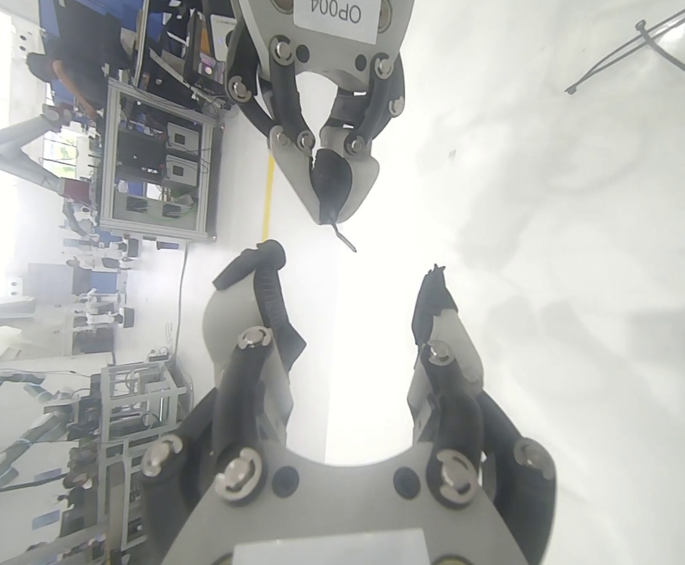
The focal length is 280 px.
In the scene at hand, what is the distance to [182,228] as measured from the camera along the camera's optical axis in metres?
2.873

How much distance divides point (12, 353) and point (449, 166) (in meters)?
6.669

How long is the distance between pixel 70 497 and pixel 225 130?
4444 mm

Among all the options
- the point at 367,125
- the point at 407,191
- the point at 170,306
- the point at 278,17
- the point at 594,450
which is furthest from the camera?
the point at 170,306

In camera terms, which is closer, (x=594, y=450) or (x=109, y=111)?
(x=594, y=450)

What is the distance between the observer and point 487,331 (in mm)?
276

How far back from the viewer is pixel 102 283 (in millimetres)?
5011

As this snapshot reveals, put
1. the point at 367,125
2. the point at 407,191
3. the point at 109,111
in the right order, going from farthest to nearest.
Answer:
the point at 109,111 > the point at 407,191 > the point at 367,125

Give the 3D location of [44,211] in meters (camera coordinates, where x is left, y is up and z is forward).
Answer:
(4.540, 1.076, 4.418)

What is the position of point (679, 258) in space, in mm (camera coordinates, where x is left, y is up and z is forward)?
(-225, 16, 183)

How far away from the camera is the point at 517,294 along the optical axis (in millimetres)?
257

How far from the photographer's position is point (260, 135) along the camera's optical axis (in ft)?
7.449

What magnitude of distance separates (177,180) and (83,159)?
3.711 ft

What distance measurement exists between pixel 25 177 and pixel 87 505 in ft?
11.438

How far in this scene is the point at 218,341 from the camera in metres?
0.097

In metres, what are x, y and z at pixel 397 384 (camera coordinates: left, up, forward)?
(-0.071, -0.130, 0.358)

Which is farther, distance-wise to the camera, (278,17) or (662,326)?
(662,326)

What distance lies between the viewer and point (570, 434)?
0.732ft

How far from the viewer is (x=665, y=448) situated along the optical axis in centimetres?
18.5

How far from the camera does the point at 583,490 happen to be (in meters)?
0.216

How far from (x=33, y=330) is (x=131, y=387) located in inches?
101.07

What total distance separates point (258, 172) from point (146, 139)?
1.314 metres

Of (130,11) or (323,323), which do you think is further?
(130,11)
